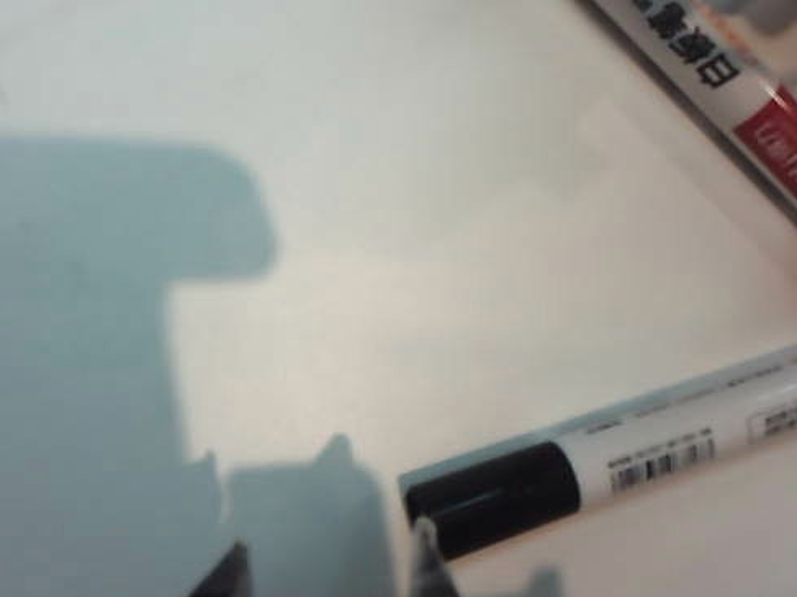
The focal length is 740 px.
Splitting the photo down the middle, which half would be safe to throw away if the barcode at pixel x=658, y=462 is needed, right or left?
[1] left
[2] right
-> 1
If you kept only the pixel columns with index below width / 2, would the barcode still be visible?
[1] no
[2] yes
-> 1
